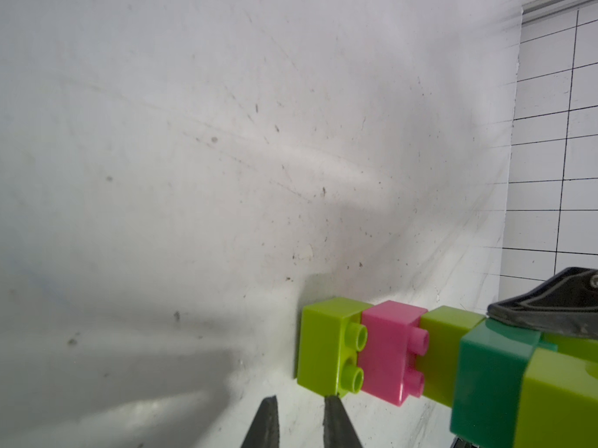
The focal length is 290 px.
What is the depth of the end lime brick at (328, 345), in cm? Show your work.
Real size: about 2.5 cm
Edge pixels: (299, 342), (361, 350)
Size in pixels = sqrt((361 - 299)^2 + (350 - 342)^2) = 63 px
Distance = focal length * real size / size in pixels = 290 * 2.5 / 63 = 11.5 cm
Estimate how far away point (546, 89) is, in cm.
62.6
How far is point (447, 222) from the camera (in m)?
0.289
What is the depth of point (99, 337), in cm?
6.8
